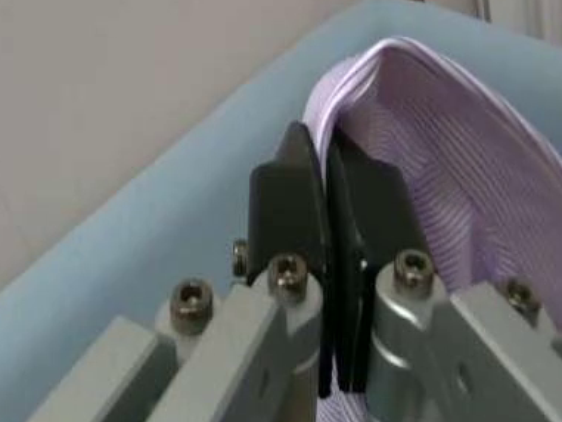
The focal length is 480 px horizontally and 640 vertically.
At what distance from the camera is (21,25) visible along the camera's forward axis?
1.647ft

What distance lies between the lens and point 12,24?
0.496 metres

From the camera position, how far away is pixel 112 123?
1.928 feet

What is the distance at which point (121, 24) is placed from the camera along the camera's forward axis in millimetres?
584

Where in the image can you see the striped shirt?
[465, 171]

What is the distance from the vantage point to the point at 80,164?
563 mm

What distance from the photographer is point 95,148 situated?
575 mm

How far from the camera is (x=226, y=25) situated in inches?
27.46

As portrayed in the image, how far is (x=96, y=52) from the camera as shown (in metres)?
0.564
